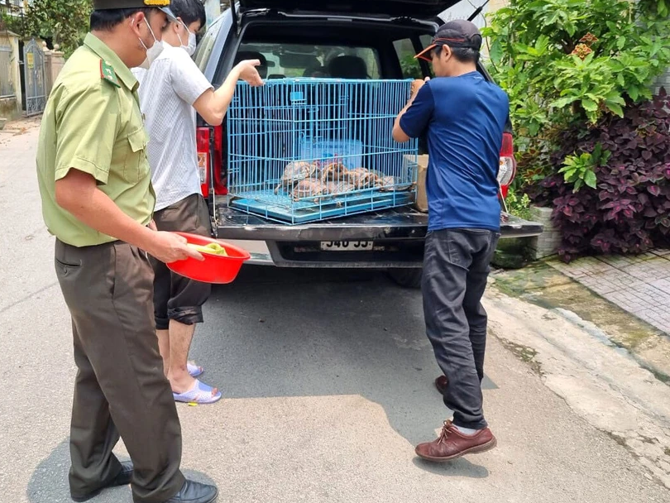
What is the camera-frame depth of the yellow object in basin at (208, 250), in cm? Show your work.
Edge pixels: (189, 245), (225, 249)
Actual size across the line of sight ≈ 12.4 cm
Size in pixels = √((225 − 189)² + (249 − 245)²) = 36 px
Focal length ≈ 660 px
Distance from the camera = focal length × actual size ÷ size in pixels = 660 × 12.4 ÷ 36 = 227.3 cm
